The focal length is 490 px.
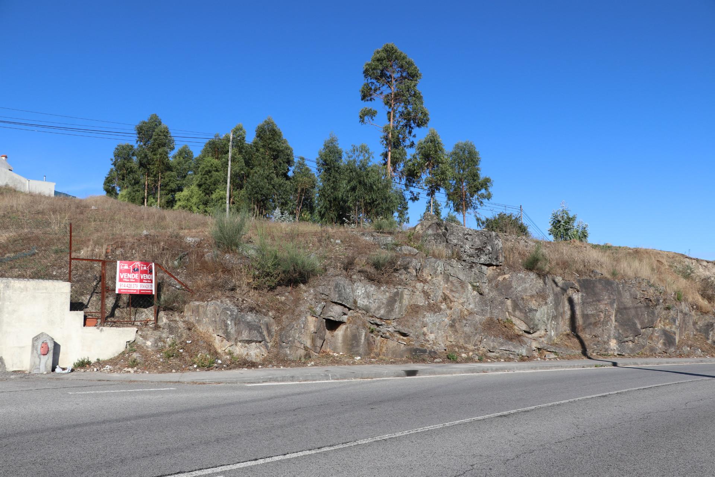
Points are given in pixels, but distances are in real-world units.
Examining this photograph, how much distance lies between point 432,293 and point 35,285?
12427mm

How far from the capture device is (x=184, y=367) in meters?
13.0

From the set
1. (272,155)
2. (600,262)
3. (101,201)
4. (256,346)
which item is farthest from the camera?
(272,155)

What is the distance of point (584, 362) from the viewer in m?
18.4

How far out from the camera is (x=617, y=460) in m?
5.84

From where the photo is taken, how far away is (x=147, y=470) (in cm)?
509

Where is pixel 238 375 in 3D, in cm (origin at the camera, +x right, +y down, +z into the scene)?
(-299, 343, 1233)

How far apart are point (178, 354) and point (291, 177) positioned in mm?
37070

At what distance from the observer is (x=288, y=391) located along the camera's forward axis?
34.0 ft

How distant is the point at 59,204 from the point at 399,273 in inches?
723

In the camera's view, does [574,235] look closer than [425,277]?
No

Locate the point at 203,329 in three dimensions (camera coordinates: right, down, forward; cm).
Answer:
(-452, 265, 1435)

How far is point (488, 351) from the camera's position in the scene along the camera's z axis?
59.2ft

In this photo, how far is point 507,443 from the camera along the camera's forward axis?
6391 millimetres

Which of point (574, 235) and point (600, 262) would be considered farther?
point (574, 235)

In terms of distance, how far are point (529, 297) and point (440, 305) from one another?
460cm

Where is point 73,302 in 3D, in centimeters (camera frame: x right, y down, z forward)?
(-834, 187, 1442)

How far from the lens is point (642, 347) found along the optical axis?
2264 centimetres

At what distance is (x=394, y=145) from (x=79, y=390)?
29586mm

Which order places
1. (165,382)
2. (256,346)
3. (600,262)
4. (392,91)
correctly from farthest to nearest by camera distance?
1. (392,91)
2. (600,262)
3. (256,346)
4. (165,382)

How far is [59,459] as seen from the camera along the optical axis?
5.38 meters

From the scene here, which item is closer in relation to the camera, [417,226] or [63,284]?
[63,284]

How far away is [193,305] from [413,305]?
7.55m
